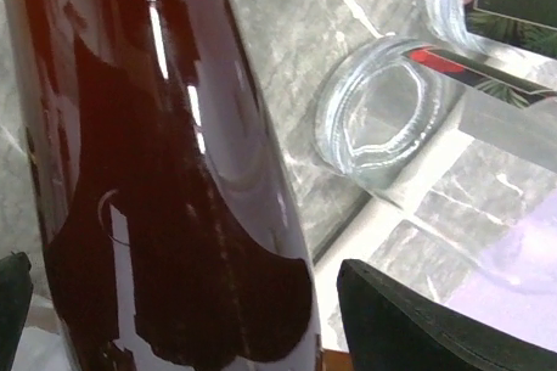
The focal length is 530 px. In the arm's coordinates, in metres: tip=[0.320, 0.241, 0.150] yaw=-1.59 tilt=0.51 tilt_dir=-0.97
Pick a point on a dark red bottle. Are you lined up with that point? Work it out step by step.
Dark red bottle: at (178, 254)
Going straight down, the gripper lands at: (180, 269)
Offset right in the picture ≈ -0.010 m
Offset up in the picture ≈ 0.027 m
Picture right, in the arm's axes = (cos(yaw), sin(yaw)) = (cos(-1.59), sin(-1.59)) = (-0.019, -1.000)
Picture up, in the arm's axes = (-sin(yaw), cos(yaw)) = (1.000, -0.019)
Move = offset right · picture right + offset up · picture up = -0.010 · (-0.019, -1.000) + 0.027 · (1.000, -0.019) = (0.027, 0.009) m
New position = tip + move = (0.320, 0.241) + (0.027, 0.009) = (0.347, 0.250) m
Length of the move = √(0.027² + 0.009²) = 0.028 m
Lined up (within 0.02 m)? 0.028 ≥ 0.02, so no
